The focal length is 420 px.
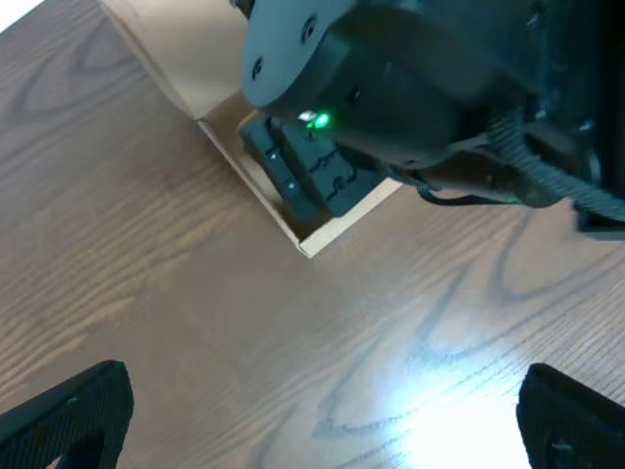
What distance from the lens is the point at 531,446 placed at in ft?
0.29

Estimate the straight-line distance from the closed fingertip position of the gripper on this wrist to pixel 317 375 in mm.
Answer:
326

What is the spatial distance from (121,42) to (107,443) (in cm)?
50.0

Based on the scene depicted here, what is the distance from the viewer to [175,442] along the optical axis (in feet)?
1.34

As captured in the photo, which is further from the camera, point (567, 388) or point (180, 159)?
point (180, 159)

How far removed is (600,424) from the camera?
0.07 metres

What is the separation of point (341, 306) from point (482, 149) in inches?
12.36

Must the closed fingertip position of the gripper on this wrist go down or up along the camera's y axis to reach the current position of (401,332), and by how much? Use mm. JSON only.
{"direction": "down", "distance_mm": 60}

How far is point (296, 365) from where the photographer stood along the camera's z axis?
40.8 cm

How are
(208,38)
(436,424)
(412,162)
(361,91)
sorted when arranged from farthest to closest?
(436,424)
(208,38)
(412,162)
(361,91)

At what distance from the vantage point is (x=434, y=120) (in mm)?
108

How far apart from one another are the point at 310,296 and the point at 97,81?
1.105 ft

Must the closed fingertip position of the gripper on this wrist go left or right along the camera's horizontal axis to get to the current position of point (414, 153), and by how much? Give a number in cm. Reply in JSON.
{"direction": "right", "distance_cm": 2.8}

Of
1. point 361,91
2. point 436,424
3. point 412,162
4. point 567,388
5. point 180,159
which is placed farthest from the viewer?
point 180,159

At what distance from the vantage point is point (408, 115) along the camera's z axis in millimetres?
106

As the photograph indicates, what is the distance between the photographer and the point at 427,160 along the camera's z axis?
0.405 feet

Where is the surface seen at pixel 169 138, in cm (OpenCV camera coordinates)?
(-15.2, -10.2, 45.5)

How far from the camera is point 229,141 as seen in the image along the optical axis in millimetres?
358

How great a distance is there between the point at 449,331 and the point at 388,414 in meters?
0.10

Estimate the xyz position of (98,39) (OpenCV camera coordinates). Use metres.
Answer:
(-0.243, -0.221, 0.481)

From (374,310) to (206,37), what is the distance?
0.951 feet

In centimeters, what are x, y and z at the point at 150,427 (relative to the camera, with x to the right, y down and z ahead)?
(-15.7, 18.8, 41.2)

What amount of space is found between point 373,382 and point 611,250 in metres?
0.26

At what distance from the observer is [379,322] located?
407mm

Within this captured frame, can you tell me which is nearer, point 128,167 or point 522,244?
point 522,244

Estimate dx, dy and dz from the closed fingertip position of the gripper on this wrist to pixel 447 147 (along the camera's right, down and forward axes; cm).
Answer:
(3.6, -5.8, 2.1)

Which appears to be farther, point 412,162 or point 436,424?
point 436,424
